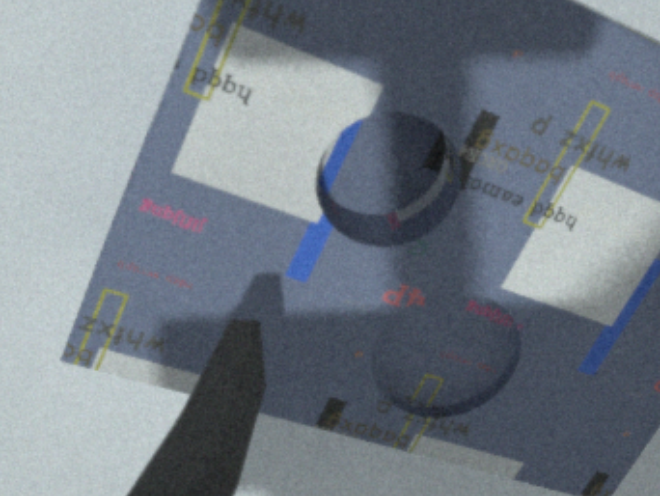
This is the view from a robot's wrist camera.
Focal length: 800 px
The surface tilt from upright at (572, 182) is 90°.
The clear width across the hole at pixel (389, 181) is 24 mm.
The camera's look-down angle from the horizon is 61°.
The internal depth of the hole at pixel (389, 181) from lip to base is 12 mm.
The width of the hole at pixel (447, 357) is 28 mm.
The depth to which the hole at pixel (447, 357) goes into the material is 3 mm.
